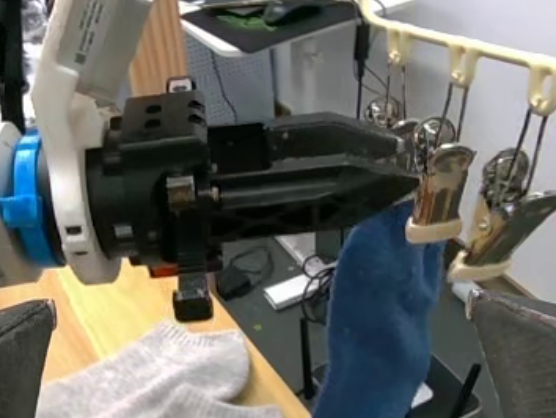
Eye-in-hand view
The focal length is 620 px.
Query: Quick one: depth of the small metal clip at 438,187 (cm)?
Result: about 21.0cm
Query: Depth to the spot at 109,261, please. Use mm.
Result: about 211mm
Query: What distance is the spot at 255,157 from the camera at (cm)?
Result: about 22.1cm
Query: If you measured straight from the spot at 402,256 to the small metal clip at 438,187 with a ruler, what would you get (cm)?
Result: about 8.3cm
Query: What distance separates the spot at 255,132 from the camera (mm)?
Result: about 222mm
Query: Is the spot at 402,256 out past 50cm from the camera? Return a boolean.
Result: false
